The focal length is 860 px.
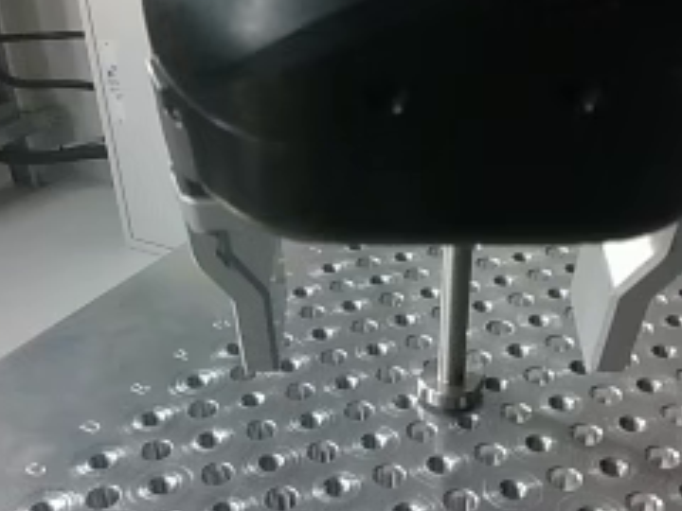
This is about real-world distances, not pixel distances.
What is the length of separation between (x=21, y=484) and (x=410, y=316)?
0.431ft

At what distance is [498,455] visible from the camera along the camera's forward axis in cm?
22.8

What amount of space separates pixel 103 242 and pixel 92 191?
0.905 feet

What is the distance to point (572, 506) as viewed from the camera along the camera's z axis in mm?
210

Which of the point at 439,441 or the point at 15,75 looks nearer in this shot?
the point at 439,441

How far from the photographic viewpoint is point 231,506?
213mm

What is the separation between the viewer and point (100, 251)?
1845 millimetres

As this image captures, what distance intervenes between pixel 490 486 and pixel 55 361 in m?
0.14

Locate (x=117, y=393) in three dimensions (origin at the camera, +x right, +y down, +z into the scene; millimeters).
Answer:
(-66, 41, 257)

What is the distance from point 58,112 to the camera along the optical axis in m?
2.08

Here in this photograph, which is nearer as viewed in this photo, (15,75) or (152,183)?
(152,183)

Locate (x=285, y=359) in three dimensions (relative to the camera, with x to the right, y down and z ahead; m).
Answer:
(-0.017, 0.032, 0.269)

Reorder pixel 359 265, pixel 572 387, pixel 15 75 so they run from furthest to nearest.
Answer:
pixel 15 75, pixel 359 265, pixel 572 387

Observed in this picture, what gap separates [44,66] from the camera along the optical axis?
2037mm

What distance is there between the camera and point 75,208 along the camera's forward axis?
2.04m

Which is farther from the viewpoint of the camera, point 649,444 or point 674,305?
point 674,305

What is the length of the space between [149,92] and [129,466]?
147.2 cm

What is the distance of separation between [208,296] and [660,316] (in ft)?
0.51

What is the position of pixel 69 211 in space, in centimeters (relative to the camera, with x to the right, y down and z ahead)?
(-62.3, -10.0, 201.6)

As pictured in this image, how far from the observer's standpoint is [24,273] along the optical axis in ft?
5.78

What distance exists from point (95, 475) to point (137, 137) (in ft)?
5.02

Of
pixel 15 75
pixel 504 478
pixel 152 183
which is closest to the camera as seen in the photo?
pixel 504 478

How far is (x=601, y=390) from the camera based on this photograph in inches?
9.91
